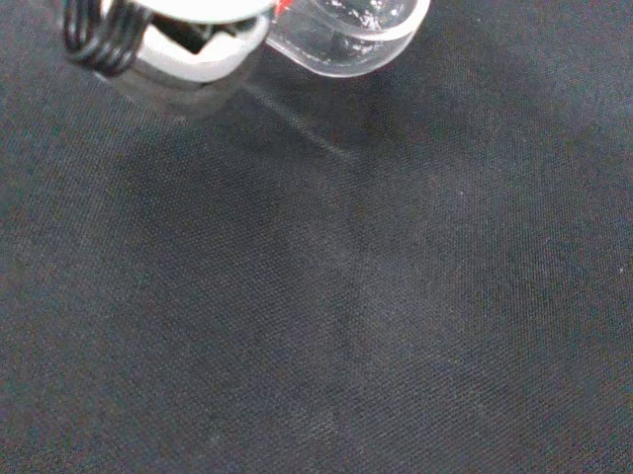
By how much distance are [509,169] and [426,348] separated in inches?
2.20

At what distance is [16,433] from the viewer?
103mm

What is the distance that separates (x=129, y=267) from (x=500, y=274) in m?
0.08

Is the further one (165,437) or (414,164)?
(414,164)

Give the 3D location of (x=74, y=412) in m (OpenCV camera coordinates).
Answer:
(-0.043, 0.031, 0.107)

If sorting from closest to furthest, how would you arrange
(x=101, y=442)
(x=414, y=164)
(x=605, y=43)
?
(x=101, y=442) → (x=414, y=164) → (x=605, y=43)

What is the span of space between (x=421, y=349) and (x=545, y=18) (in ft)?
0.39

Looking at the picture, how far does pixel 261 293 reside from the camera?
0.409ft

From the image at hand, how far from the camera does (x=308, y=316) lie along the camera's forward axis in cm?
12.5

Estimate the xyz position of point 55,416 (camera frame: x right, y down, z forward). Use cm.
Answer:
(-4.6, 3.1, 10.6)

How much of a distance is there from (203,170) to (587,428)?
0.10 meters

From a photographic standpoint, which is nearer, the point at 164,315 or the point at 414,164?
the point at 164,315

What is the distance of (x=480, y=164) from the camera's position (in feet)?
0.51

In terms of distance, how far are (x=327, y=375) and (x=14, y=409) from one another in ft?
0.18

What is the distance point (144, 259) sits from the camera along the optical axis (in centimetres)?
12.2

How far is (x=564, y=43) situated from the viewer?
7.21 inches

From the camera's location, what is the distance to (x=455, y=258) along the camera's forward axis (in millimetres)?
140

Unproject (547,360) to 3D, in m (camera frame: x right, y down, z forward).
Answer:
(0.050, 0.027, 0.134)

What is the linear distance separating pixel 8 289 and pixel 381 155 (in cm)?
8.6

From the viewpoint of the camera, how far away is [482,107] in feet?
0.54

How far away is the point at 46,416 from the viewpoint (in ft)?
0.34

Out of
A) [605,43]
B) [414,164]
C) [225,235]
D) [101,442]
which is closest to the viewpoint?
[101,442]

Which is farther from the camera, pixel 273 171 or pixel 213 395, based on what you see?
pixel 273 171
